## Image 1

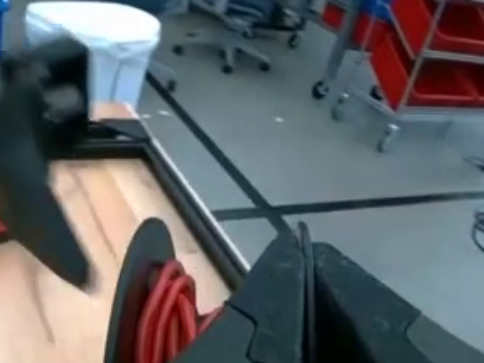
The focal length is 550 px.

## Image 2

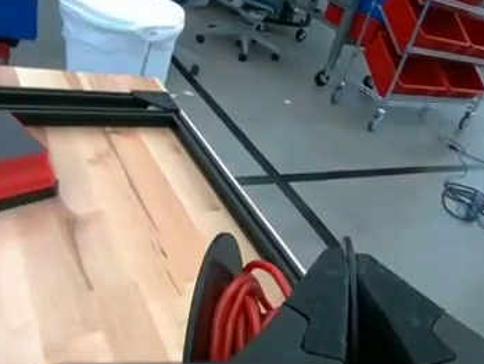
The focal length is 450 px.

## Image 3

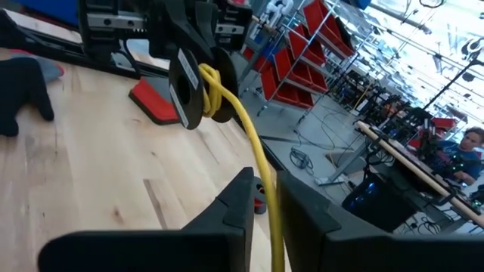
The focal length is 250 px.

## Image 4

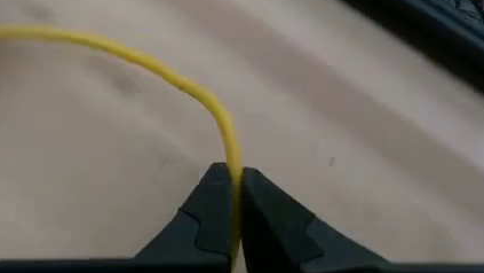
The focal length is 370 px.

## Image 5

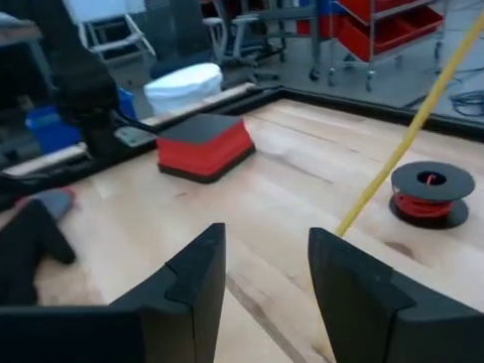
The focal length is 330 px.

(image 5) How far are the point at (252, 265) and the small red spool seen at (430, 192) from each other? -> 0.17 m.
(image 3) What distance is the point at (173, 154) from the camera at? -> 0.46 m.
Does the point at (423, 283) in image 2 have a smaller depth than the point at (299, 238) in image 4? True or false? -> False.
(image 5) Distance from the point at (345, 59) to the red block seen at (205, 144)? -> 3.28 m.
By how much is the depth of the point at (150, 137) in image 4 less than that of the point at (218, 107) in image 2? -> 2.56 m.
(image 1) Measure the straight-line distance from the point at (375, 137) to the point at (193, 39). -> 1.43 m.
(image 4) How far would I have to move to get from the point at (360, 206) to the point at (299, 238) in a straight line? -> 0.09 m.
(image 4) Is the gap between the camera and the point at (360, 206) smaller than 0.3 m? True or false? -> True.
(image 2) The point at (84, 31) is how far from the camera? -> 1.63 m.
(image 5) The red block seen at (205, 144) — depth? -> 0.42 m.
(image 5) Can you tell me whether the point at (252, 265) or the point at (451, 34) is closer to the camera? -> The point at (252, 265).
